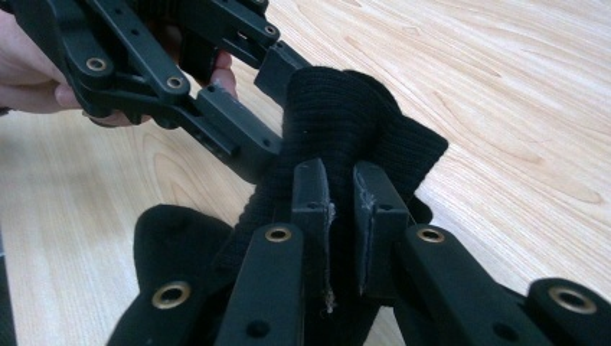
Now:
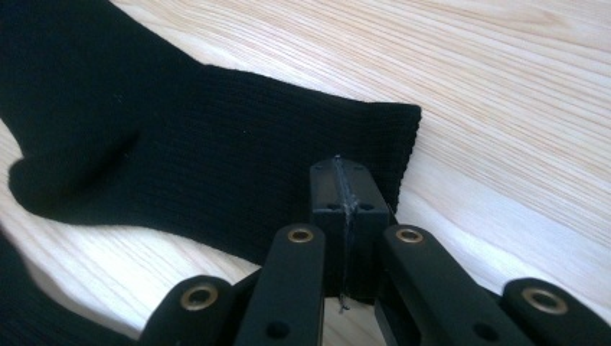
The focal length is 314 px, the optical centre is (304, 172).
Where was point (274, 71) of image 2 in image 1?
[500, 274]
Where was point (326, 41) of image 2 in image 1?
[544, 259]
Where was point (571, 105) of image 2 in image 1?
out of view
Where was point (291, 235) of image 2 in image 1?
on the gripper
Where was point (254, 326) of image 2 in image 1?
on the gripper
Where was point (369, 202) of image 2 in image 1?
on the gripper
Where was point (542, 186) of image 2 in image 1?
out of view
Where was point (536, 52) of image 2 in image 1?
out of view
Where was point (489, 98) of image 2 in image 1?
out of view
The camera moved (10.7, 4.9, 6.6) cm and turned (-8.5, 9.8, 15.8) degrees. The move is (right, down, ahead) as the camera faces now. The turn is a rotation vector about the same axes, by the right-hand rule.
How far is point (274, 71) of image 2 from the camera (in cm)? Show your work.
Match in image 1: (500, 274)
Lens distortion: small
Without the rotation = (500, 274) rotated by (8.5, -9.8, -15.8) degrees = (441, 175)
Parallax in x = 441 - 274 = 167 px
Pixels from centre = 441 - 304 = 137 px
Depth = (focal length * move right - pixels from centre * move ahead) / parallax = (314 * 10.7 - 137 * 6.6) / 167 = (3359.8 - 904.2) / 167 = 2455.6 / 167 = 14.7 cm
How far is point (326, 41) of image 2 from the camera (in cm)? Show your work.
Match in image 1: (544, 259)
Lens distortion: small
Without the rotation = (544, 259) rotated by (8.5, -9.8, -15.8) degrees = (472, 151)
Parallax in x = 472 - 326 = 146 px
Pixels from centre = 472 - 304 = 168 px
Depth = (focal length * move right - pixels from centre * move ahead) / parallax = (314 * 10.7 - 168 * 6.6) / 146 = (3359.8 - 1108.8) / 146 = 2251 / 146 = 15.4 cm
